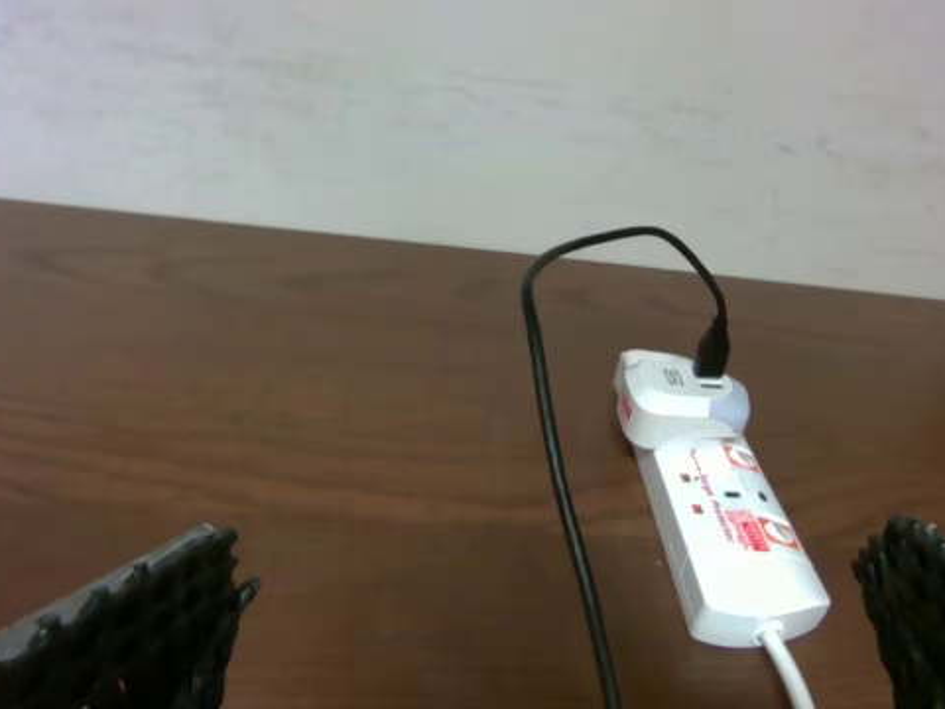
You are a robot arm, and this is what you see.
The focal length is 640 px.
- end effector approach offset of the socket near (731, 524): 17 cm
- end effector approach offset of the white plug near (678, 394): 23 cm
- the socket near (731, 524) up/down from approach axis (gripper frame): 13 cm down
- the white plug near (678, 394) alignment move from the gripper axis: 7 cm right, then 9 cm down
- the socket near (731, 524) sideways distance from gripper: 9 cm right
